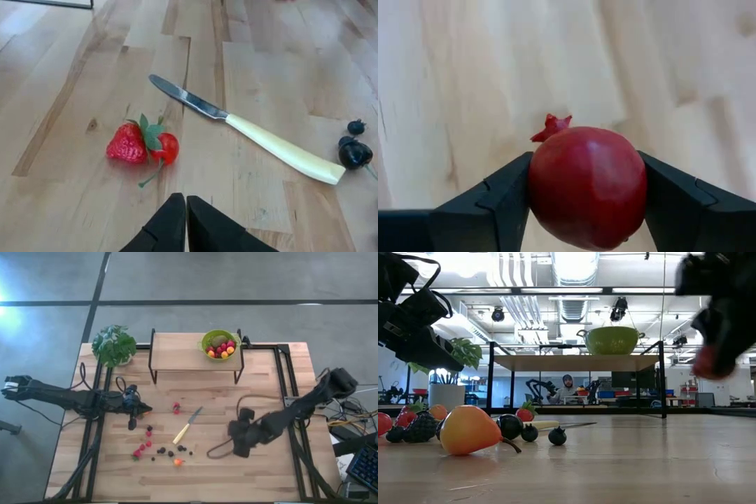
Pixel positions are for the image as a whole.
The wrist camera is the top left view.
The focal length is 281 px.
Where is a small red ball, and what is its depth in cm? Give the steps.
Position in the image: (166, 147)
Endpoints: (162, 159), (172, 134)
Apparent size = √((172 - 162)² + (159 - 134)²) = 27 px
Physical size ≈ 2.2 cm
Depth = focal length · physical size / apparent size = 281 · 2.2 / 27 = 22.9 cm
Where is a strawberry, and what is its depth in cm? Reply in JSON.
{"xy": [128, 144], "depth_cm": 22.1}
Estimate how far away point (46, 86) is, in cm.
29.8
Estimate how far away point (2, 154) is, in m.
0.233
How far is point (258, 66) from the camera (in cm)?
34.9
